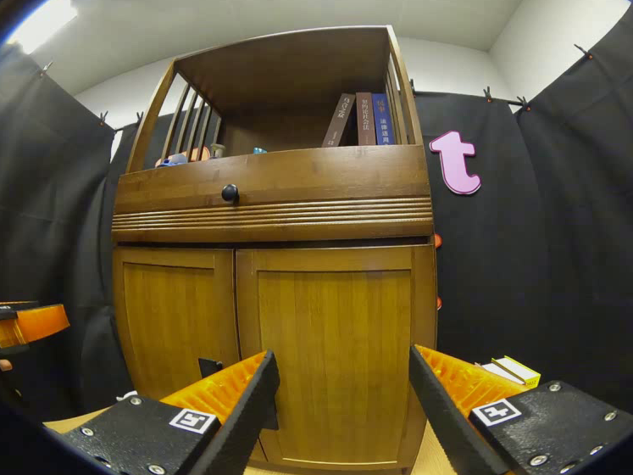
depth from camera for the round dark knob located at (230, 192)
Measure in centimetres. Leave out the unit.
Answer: 38.2
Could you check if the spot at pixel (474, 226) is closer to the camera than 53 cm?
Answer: no
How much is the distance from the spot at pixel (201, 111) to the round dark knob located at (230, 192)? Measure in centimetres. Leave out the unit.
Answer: 64.4
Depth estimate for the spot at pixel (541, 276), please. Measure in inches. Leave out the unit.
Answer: 32.0
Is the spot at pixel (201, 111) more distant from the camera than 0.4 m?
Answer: yes
